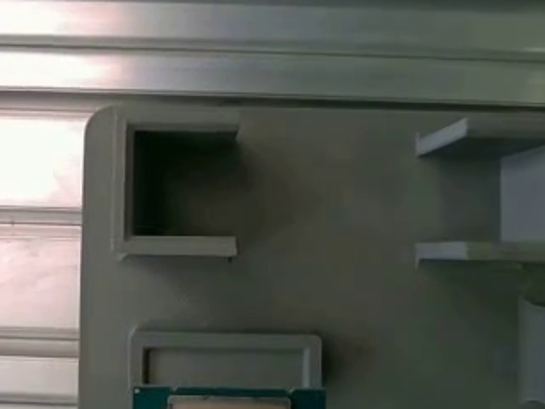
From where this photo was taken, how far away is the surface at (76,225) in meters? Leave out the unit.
0.220
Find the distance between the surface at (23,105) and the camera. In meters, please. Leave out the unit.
0.221
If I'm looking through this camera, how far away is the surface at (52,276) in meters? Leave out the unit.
0.217
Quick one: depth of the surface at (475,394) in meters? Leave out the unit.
0.225
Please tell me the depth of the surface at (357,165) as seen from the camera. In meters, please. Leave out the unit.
0.225
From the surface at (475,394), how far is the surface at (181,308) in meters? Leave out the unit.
0.098
